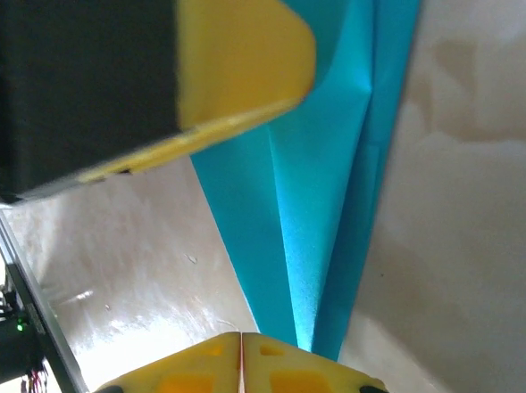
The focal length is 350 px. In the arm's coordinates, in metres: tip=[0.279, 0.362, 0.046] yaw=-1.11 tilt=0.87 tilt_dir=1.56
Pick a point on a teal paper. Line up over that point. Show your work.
Teal paper: at (292, 184)
Spot straight below the gripper: (313, 317)
Gap right in the picture ~ -0.007 m
Gap up in the picture ~ 0.044 m
Picture right, in the arm's axes = (cos(yaw), sin(yaw)) = (cos(-1.11), sin(-1.11)) = (0.445, -0.896)
Picture up, in the arm's axes = (-sin(yaw), cos(yaw)) = (0.896, 0.445)
Move = gap right * picture right + gap up * picture up = -0.007 * (0.445, -0.896) + 0.044 * (0.896, 0.445) = (0.036, 0.026) m
Target = tip + move = (0.279, 0.362) + (0.036, 0.026) = (0.315, 0.388) m
Distance to move = sqrt(0.036**2 + 0.026**2) = 0.044 m
Lined up already (within 0.02 m)? 0.044 >= 0.02, so no
